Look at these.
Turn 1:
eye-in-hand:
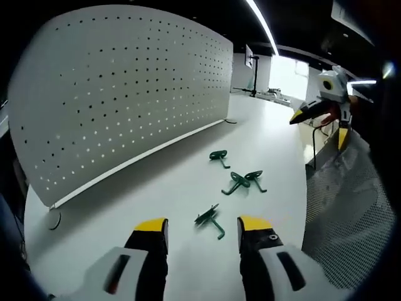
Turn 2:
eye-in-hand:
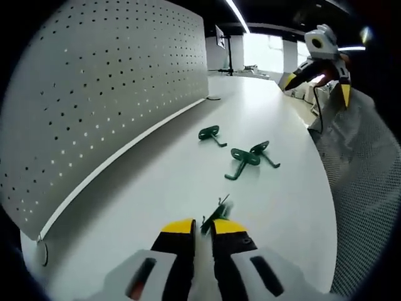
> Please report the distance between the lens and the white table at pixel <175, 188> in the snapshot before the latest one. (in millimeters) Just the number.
231
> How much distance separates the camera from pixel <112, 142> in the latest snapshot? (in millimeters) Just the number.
209
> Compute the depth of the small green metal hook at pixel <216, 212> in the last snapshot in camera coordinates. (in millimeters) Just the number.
122
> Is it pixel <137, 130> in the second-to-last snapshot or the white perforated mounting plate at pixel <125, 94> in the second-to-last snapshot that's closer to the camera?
white perforated mounting plate at pixel <125, 94> in the second-to-last snapshot
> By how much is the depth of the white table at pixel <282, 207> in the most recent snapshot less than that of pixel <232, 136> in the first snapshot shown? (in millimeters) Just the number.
308
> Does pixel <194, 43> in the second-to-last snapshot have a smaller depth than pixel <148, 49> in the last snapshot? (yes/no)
No
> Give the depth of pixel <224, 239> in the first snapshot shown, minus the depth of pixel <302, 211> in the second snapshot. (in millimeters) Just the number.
39
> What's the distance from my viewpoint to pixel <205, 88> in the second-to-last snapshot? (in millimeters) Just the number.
397
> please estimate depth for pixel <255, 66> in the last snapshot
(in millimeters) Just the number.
3040
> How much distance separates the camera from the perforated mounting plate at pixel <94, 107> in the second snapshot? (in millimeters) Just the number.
155
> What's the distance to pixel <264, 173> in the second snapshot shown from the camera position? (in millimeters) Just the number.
168
